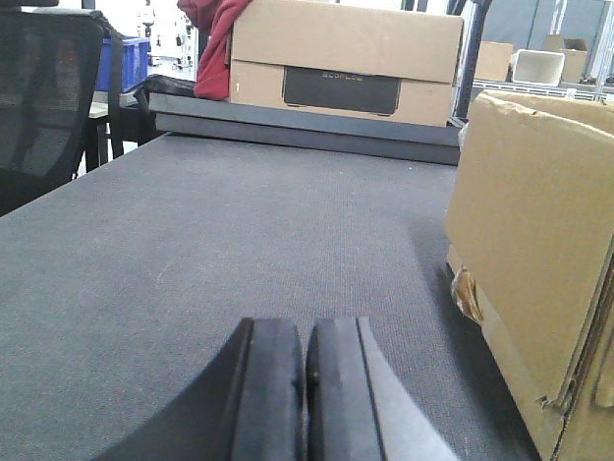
1. Any idea how far the red cloth at pixel column 212, row 39 is from the carton at pixel column 530, row 261, in inches? Just the number.
32.3
2. Any idea how far the spot at pixel column 162, row 97 is from the spot at pixel column 288, row 374, in inches? Just the number.
39.1
3. Any idea how far the spot at pixel column 98, row 278 is from the spot at pixel column 202, row 55, in inches? Just the number.
26.8
4. Any idea how far the spot at pixel column 345, row 366 is from the spot at pixel column 93, row 50, in inches? Just the number.
46.5
5. How far into the scene is the red cloth at pixel column 212, row 39, counting from the camera, in inches? Just the number.
37.8
6. How much larger is the depth of the spot at pixel column 202, row 55 than that of the spot at pixel column 98, row 278, in inches? Just the number.
21.5
7. If I'm looking through this camera, how far away is the spot at pixel column 345, row 366, in inches? Just the number.
3.4
8. Check which of the spot at pixel column 219, row 264 and the carton at pixel column 530, row 261 is farther from the camera.
spot at pixel column 219, row 264
